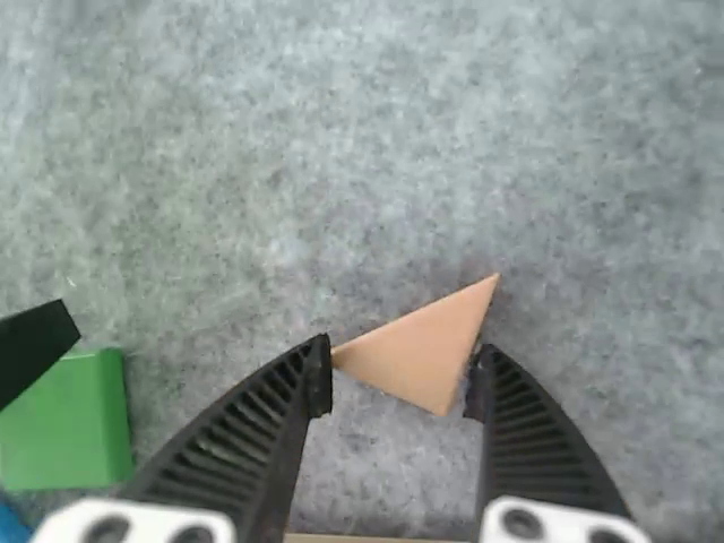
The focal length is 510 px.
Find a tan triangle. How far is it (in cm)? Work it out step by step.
Pixel: (415, 355)
Edge pixels: (413, 312), (453, 400)
Size in the image = sqrt((453 - 413)**2 + (400 - 312)**2) = 97 px
True size ~ 2.1 cm
Depth = focal length * true size / size in the image = 510 * 2.1 / 97 = 11.0 cm
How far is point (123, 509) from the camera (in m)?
0.072
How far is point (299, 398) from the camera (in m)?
0.104
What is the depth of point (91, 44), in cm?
14.9
